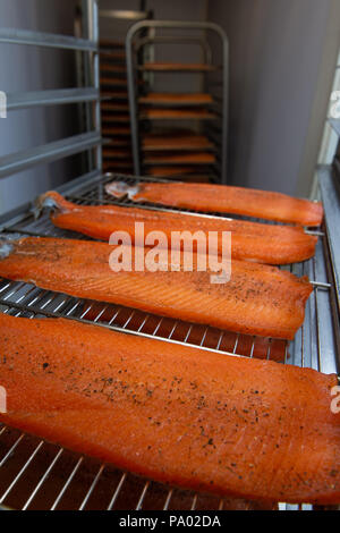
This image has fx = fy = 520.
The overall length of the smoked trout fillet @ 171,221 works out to 53 centimeters.
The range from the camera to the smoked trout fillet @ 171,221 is 102 centimeters.
